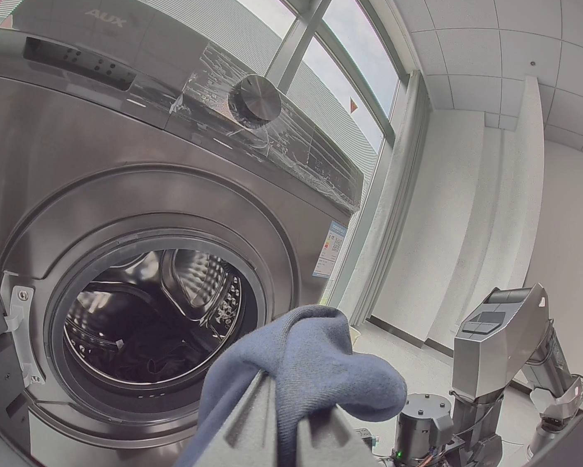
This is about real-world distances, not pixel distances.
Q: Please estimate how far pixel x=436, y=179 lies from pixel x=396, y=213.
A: 770 mm
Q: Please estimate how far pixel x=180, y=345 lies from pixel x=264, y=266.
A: 245 mm
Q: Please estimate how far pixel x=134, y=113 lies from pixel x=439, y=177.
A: 2830 mm
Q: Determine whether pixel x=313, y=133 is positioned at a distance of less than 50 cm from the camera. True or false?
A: True
